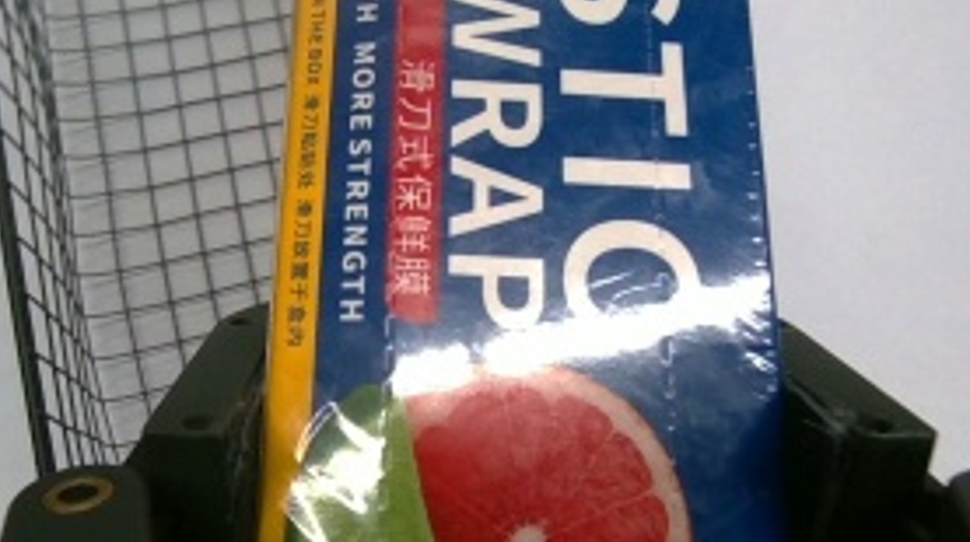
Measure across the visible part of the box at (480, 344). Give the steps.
Real size ≈ 5.3 cm
Opposite edges: (271, 344), (775, 344)
Apparent size = 775 - 271 = 504 px
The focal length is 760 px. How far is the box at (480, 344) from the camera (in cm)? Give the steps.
Depth = focal length * real size / apparent size = 760 * 5.3 / 504 = 8.0 cm
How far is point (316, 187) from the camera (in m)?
0.084
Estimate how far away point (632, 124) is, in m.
0.086
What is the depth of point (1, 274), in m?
0.239
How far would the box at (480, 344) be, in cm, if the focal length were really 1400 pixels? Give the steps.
Depth = focal length * real size / apparent size = 1400 * 5.3 / 504 = 14.7 cm
